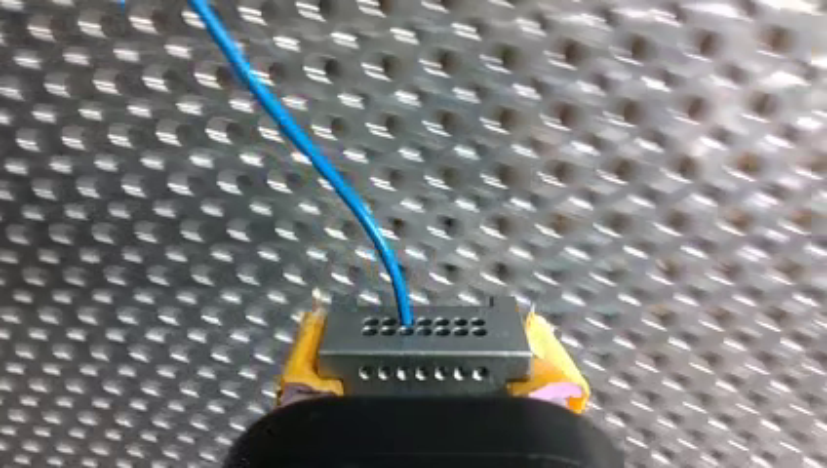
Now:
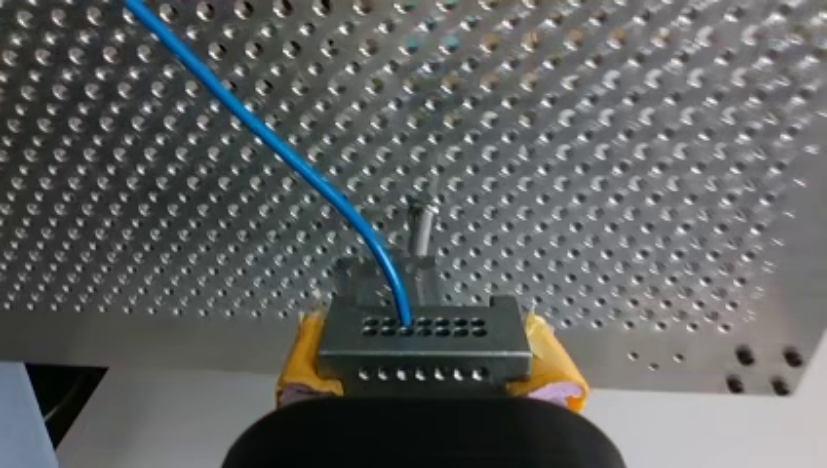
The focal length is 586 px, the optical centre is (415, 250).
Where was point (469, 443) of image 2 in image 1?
on the gripper
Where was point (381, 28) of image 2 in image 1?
out of view
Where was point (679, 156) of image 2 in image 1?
out of view
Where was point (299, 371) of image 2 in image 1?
on the gripper
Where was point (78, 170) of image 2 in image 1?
out of view
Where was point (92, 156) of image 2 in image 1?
out of view
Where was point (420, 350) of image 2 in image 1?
moved
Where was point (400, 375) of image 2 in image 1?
moved
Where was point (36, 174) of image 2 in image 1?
out of view
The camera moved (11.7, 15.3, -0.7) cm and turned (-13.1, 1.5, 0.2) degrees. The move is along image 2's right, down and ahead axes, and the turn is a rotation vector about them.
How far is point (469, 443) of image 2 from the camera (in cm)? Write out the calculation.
Match in image 1: it moves with the camera, so can't triangulate
Estimated depth ≈ 7.7 cm
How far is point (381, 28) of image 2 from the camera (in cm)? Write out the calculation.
Match in image 1: out of view, so can't triangulate
Estimated depth ≈ 29.0 cm
